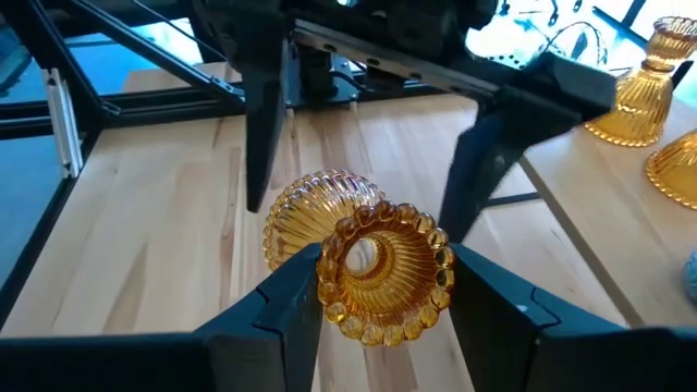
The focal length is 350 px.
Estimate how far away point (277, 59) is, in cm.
13.5
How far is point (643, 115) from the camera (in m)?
0.301
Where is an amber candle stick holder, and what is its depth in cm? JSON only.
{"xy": [386, 298], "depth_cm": 10.5}
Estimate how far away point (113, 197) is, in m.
0.479
